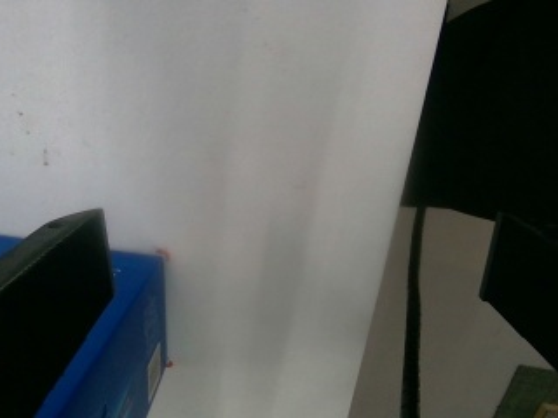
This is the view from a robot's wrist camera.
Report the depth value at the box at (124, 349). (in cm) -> About 19.4 centimeters.
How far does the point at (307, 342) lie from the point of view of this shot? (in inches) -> Close to 10.8 inches.
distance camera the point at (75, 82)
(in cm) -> About 21.2 centimeters.
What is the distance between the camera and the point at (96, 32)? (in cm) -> Depth: 20.2 centimeters.
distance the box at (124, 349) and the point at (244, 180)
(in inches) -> The distance is about 4.6 inches.
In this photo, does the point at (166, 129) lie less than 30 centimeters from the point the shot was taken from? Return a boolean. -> true
